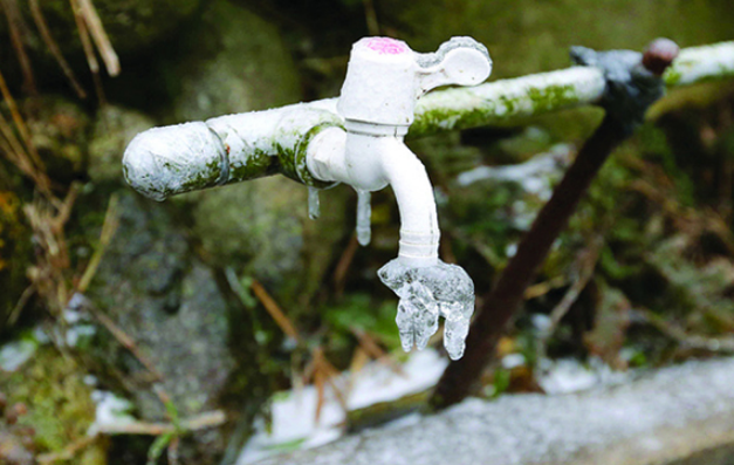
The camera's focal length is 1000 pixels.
Operator: In this picture, how far from the camera is the faucet handle at pixel x=453, y=65? Round it. Don't use digits.
Robot: Sixty centimetres
Operator: Planning a pinch grasp on the ice coating on faucet at pixel x=431, y=302: how wide is it? Round it. Don't use digits.
Robot: Seven centimetres
Operator: would the diagonal rusty pipe at pixel x=564, y=200 be more than 5 centimetres across
Robot: No
Operator: So how far away from us is the diagonal rusty pipe at pixel x=564, y=200 in this picture? Round it. Don't use digits.
Robot: Ninety-five centimetres
